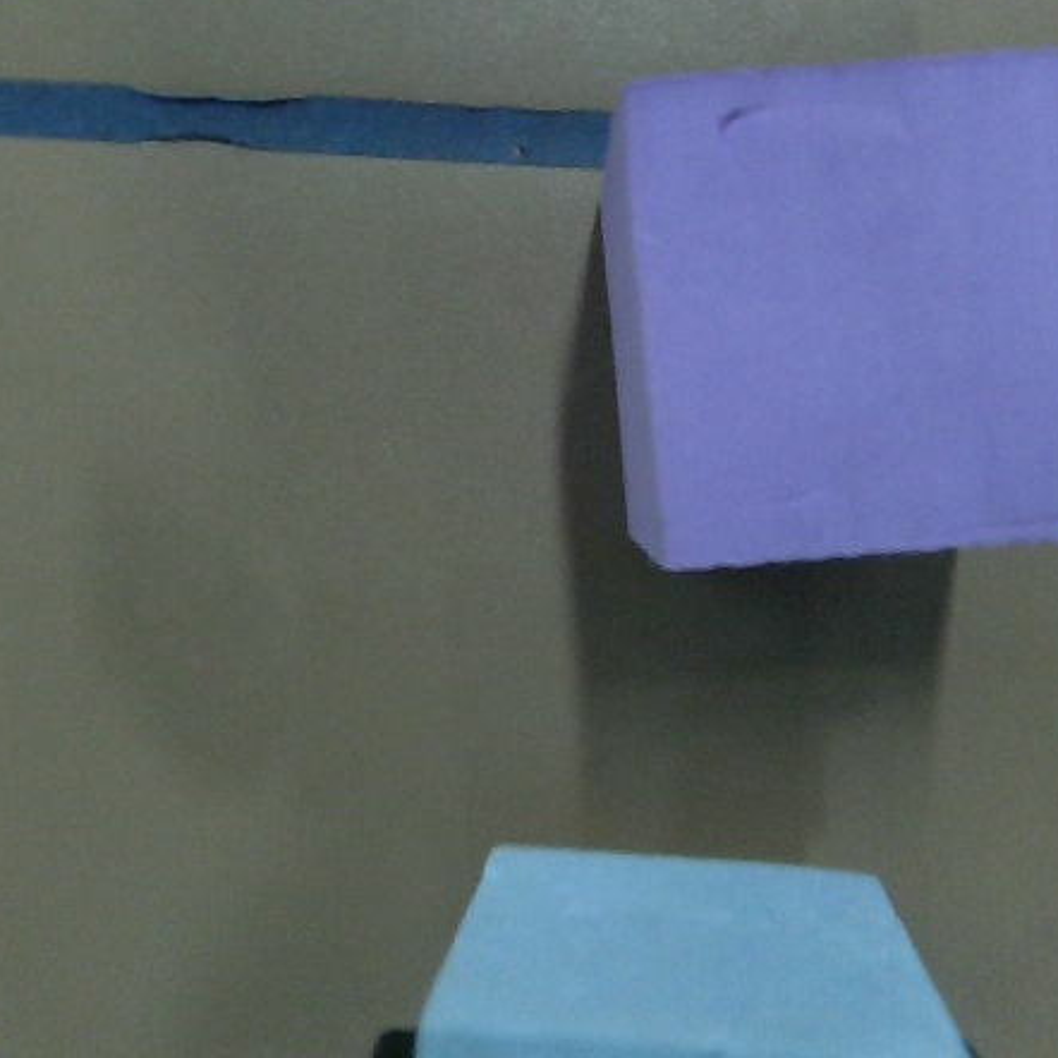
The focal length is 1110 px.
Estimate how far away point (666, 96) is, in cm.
13.3
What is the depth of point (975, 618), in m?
0.195
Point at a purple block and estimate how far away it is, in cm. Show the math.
Position in the image: (872, 305)
Opposite edges: (852, 64), (890, 551)
Apparent size = sqrt((890 - 852)^2 + (551 - 64)^2) = 488 px
Physical size: about 5.9 cm
Distance = focal length * physical size / apparent size = 1110 * 5.9 / 488 = 13.4 cm
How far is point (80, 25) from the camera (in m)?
0.190
